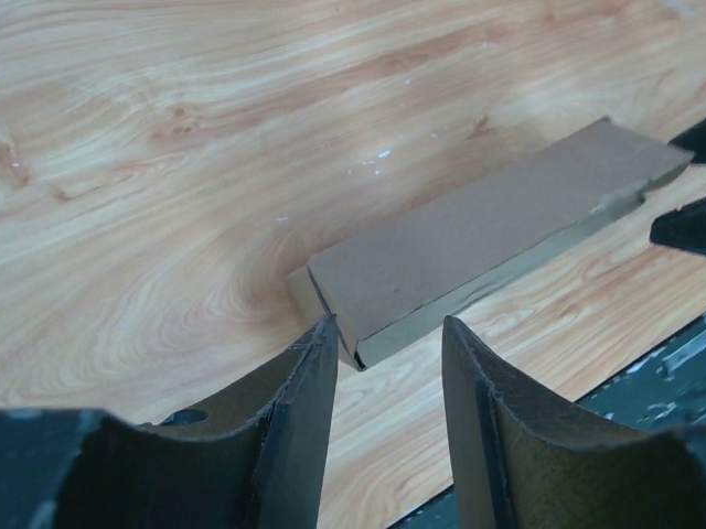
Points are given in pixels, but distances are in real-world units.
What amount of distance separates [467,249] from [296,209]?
135 millimetres

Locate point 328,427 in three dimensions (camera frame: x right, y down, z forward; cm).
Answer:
(-0.6, 4.1, 12.2)

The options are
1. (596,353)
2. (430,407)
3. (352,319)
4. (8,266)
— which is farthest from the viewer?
(596,353)

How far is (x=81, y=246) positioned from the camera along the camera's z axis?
27.0 centimetres

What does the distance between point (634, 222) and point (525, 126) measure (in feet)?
0.38

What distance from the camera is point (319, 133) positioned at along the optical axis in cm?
30.4

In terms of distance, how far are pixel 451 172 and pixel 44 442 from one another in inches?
12.17

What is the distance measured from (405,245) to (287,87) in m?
0.16

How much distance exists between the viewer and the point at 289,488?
78 millimetres

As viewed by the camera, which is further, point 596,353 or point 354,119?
point 596,353

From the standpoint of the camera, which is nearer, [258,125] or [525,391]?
[525,391]

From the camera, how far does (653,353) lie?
0.34 meters

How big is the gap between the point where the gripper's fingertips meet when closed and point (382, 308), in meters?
0.03

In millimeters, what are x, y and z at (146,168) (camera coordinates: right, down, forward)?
(-117, -55, 281)

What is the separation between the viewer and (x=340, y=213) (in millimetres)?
302

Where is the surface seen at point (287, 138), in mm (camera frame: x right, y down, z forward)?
(-40, -78, 299)

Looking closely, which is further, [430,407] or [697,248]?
[430,407]

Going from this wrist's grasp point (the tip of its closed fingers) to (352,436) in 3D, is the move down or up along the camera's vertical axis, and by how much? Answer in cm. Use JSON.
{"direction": "down", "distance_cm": 8.6}

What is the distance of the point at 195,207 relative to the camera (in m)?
0.28

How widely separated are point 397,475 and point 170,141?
0.24 m

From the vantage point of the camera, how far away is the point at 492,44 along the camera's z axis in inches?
13.23

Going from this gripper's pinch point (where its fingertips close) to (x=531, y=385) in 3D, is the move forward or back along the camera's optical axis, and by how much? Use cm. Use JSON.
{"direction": "back", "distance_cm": 5.9}

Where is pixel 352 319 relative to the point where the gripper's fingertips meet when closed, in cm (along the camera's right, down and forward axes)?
(-1.1, 0.2, 3.1)

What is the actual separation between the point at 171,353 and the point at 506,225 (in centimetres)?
19.5

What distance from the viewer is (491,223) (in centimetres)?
19.9

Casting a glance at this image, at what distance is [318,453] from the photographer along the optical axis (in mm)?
107

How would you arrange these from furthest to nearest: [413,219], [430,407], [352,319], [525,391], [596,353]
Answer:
[596,353] → [430,407] → [413,219] → [352,319] → [525,391]
